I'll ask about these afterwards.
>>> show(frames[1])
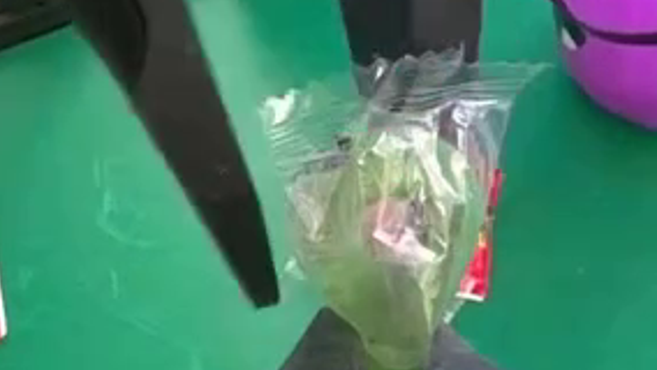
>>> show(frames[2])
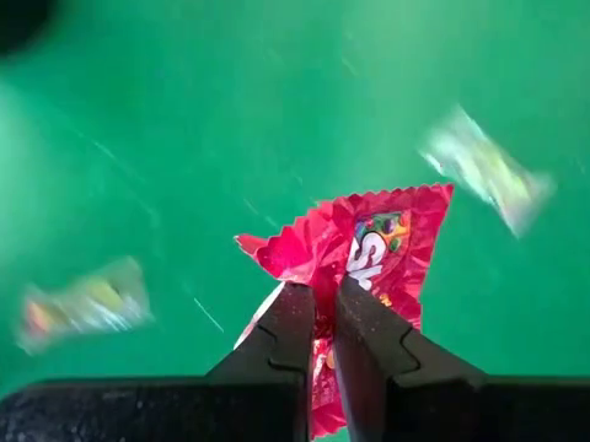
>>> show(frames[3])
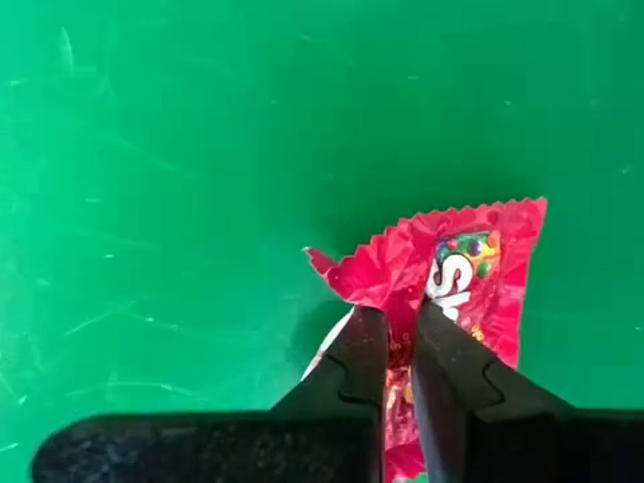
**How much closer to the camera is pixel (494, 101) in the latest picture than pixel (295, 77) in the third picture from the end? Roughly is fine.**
314 mm

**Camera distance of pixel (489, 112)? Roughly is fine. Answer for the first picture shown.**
102 mm

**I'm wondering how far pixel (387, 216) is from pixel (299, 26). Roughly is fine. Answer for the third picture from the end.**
347 mm

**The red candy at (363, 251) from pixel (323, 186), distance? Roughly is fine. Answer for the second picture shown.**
147 mm

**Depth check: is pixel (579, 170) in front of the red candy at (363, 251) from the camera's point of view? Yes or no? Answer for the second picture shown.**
No

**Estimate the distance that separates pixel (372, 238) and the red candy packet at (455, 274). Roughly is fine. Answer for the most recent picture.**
24 mm

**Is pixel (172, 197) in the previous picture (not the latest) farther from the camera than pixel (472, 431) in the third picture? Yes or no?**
Yes

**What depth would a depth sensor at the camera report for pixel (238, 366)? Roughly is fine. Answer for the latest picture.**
127 mm

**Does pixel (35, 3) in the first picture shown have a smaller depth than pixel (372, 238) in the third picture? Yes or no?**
No

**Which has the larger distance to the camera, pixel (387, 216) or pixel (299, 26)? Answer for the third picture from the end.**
Pixel (299, 26)

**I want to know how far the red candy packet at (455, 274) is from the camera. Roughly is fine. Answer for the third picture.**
109 mm

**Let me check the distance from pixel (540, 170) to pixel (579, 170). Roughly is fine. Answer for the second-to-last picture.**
24 mm

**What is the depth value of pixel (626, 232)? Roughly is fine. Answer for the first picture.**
331 mm

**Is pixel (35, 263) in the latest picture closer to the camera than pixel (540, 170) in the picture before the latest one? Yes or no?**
Yes

